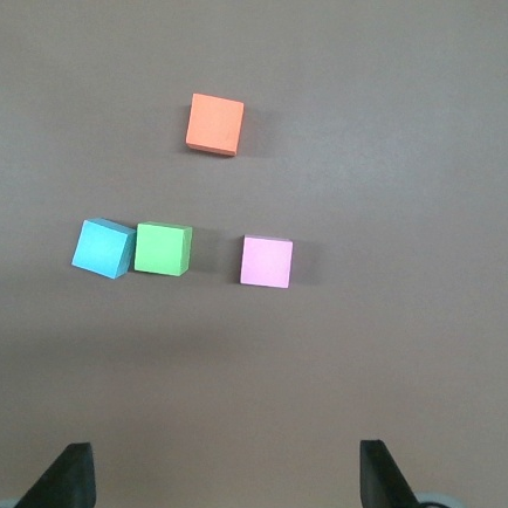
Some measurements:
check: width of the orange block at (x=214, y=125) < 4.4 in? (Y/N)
Y.
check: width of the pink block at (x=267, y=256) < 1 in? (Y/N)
N.
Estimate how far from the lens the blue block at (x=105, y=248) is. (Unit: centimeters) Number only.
57.6
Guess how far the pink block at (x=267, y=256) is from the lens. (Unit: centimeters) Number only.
57.9
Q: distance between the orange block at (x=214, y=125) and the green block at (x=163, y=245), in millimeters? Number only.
161
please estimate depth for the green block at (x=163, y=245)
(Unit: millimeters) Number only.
574
